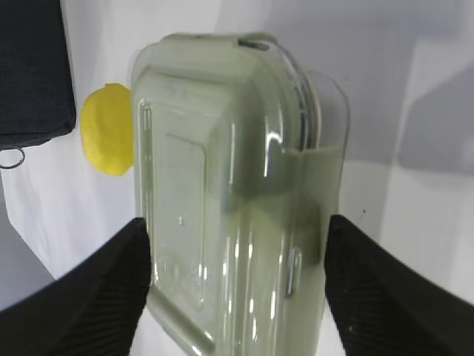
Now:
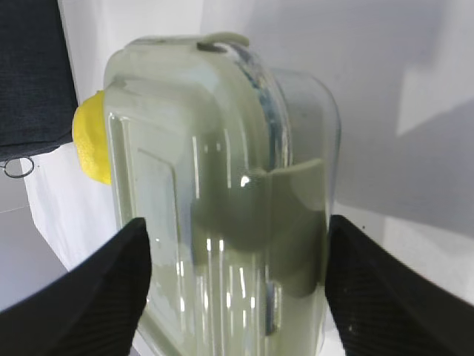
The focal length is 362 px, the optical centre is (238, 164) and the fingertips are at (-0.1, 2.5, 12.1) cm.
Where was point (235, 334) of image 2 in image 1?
[257, 297]
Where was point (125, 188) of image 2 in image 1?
[150, 170]
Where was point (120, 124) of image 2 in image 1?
[149, 111]
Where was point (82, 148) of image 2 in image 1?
[89, 137]
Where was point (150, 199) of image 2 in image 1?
[176, 179]
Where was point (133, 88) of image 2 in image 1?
[168, 78]
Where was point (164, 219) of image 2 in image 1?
[190, 196]
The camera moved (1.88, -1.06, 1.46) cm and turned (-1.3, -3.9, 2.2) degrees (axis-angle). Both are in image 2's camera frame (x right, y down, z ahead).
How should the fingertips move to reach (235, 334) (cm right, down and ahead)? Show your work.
In image 1: (257, 297)
Lens distortion: small
Corrected for the turn = (257, 297) rotated by (1.3, 3.9, -2.2) degrees = (287, 287)
Parallax in x = 287 - 235 = 52 px
Pixels from centre = 287 - 238 = 49 px
Depth = (focal length × move right - pixels from centre × move ahead) / parallax = (362 × 1.88 - 49 × 1.46) / 52 = (680.56 - 71.54) / 52 = 609.02 / 52 = 11.7 cm
Right of the camera = (x - centre x) × depth / focal length = (235 - 238) × 11.7 / 362 = -0.1 cm
Down from the camera = (y - centre y) × depth / focal length = (334 - 164) × 11.7 / 362 = 5.5 cm
From the fingertips = (right, down, depth) - fingertips = (-0.1, 5.5, 11.7) - (-0.1, 2.5, 12.1) = (0.0, 3.0, -0.4) cm
Is that point where the fingertips would close? no
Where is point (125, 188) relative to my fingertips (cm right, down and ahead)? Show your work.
In image 1: (150, 170)
Lens distortion: small
Corrected for the turn = (150, 170) rotated by (1.3, 3.9, -2.2) degrees = (176, 165)
Parallax in x = 176 - 125 = 51 px
Pixels from centre = 176 - 238 = -62 px
Depth = (focal length × move right - pixels from centre × move ahead) / parallax = (362 × 1.88 - (-62) × 1.46) / 51 = (680.56 - (-90.52)) / 51 = 771.08 / 51 = 15.1 cm
Right of the camera = (x - centre x) × depth / focal length = (125 - 238) × 15.1 / 362 = -4.7 cm
Down from the camera = (y - centre y) × depth / focal length = (188 - 164) × 15.1 / 362 = 1.0 cm
From the fingertips = (right, down, depth) - fingertips = (-4.7, 1.0, 15.1) - (-0.1, 2.5, 12.1) = (-4.6, -1.5, 3.0) cm
Is that point where the fingertips would close? no
